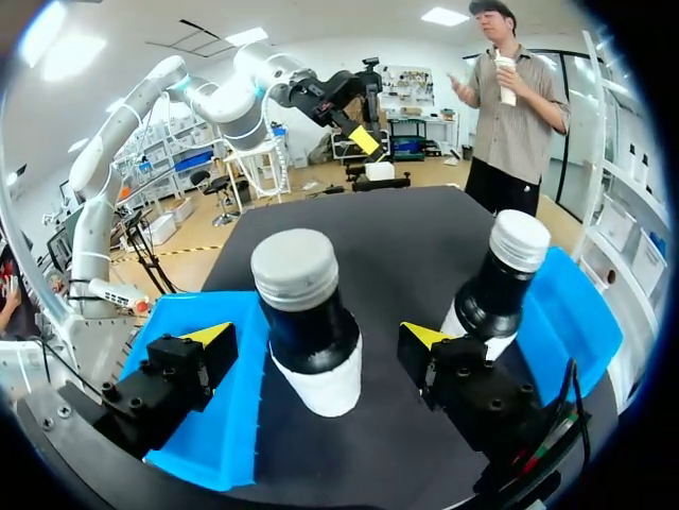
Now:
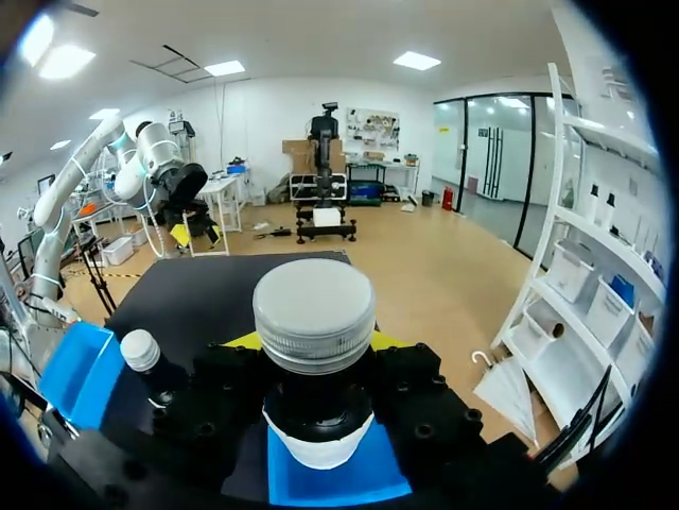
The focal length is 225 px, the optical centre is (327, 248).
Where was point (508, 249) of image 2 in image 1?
[551, 204]
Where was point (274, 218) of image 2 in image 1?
[321, 177]
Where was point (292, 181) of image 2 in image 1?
[334, 140]
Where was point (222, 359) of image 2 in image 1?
on the gripper
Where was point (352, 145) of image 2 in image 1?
[388, 101]
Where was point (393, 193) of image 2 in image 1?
[434, 148]
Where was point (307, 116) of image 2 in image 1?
hidden
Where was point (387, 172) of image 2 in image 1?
[428, 127]
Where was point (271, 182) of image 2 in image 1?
[310, 143]
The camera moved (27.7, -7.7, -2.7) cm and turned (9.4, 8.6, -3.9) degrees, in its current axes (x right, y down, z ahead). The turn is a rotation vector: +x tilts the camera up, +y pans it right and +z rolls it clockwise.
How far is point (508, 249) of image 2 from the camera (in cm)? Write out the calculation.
In image 1: (551, 204)
Lens distortion: too large to triangulate
Depth by eye ≈ 243.5 cm
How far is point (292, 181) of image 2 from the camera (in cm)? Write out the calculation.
In image 1: (334, 140)
Lens distortion: too large to triangulate
Depth by eye ≈ 365.0 cm
